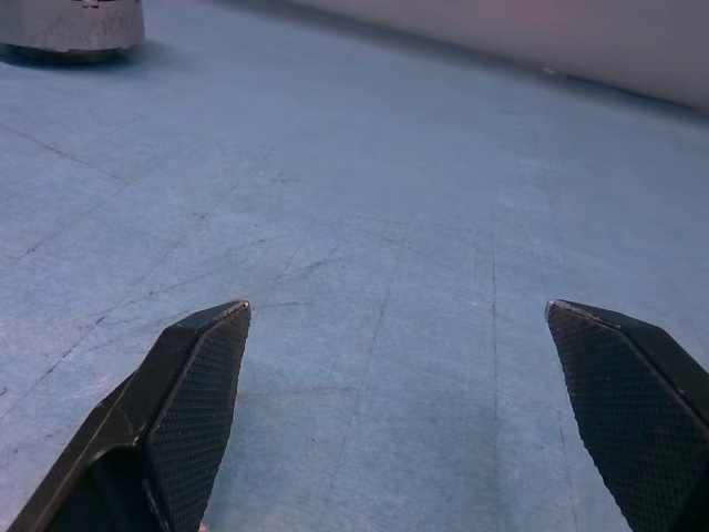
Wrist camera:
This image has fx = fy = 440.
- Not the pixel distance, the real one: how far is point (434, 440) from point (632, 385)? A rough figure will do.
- 6 cm
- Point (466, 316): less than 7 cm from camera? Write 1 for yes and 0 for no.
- 0
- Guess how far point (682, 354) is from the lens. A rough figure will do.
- 7 cm
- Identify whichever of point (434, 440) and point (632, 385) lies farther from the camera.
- Point (434, 440)
